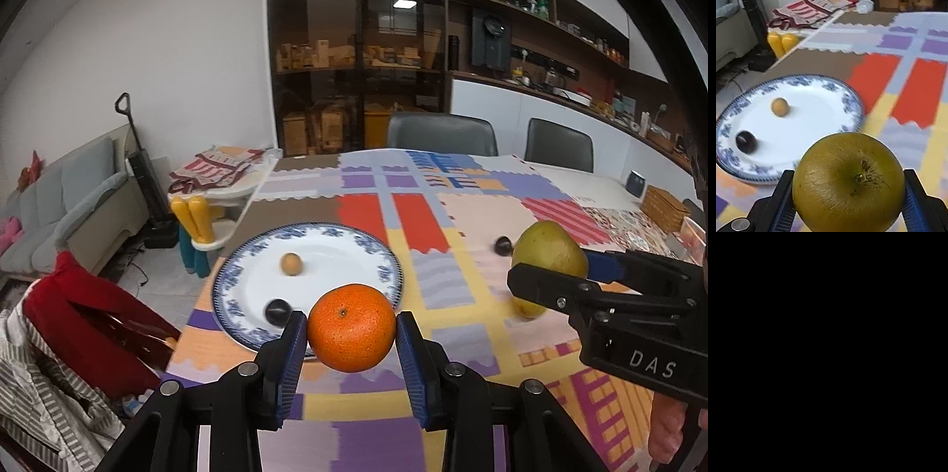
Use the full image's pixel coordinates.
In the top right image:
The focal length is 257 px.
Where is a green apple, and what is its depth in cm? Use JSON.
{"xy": [848, 187], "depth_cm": 9.0}
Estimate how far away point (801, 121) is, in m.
0.35
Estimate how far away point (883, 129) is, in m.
0.32
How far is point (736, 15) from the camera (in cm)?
182.8
